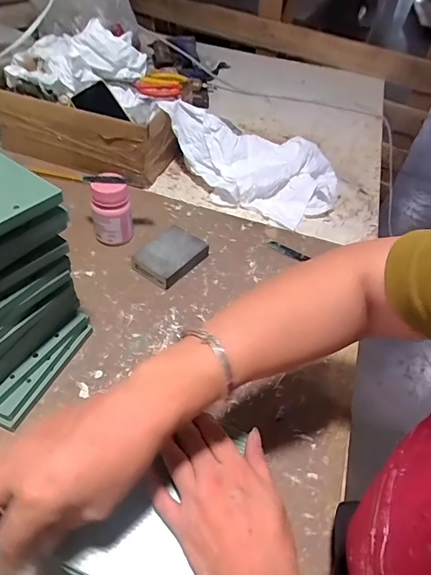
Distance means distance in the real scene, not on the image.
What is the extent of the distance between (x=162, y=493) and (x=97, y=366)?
0.211m

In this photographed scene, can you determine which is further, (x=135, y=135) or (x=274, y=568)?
(x=135, y=135)

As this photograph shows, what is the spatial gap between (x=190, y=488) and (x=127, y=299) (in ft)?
1.014

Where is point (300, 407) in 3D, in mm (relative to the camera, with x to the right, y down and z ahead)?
(101, 142, 479)

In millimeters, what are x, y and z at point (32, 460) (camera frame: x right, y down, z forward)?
(-109, 103, 242)

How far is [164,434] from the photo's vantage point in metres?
0.263

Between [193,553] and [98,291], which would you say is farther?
[98,291]

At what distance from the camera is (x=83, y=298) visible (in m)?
0.566

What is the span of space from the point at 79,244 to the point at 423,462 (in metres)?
0.546

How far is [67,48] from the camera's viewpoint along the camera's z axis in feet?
2.713

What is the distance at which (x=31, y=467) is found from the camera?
0.785ft

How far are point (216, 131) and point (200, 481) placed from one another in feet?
2.109

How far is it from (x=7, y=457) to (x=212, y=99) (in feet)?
3.504

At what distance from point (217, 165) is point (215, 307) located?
1.134 feet

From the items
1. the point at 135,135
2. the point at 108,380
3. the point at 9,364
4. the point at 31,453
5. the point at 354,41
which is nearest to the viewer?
the point at 31,453

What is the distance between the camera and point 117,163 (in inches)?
29.70

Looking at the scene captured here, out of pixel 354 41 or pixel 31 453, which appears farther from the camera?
pixel 354 41

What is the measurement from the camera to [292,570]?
271 millimetres

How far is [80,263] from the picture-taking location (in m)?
0.608

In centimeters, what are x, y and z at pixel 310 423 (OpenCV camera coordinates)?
(11.0, 15.7, 46.6)

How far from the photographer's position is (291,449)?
0.443 meters

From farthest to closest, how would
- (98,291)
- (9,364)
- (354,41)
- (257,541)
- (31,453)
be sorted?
(354,41) > (98,291) > (9,364) > (257,541) > (31,453)

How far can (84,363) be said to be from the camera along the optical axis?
490mm
